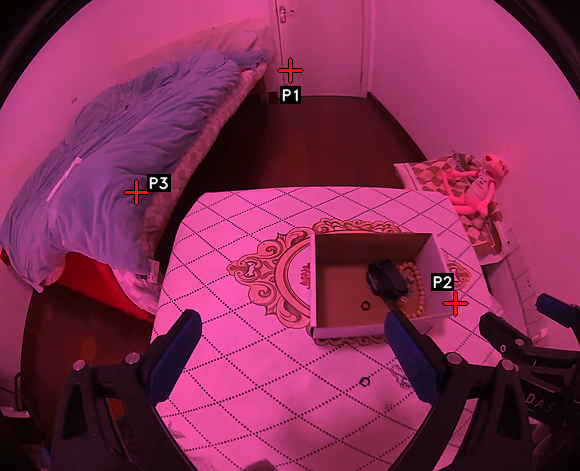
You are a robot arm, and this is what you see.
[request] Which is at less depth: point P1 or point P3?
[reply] point P3
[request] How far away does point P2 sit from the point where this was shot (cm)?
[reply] about 20.8 cm
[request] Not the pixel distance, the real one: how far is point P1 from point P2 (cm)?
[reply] about 231.9 cm
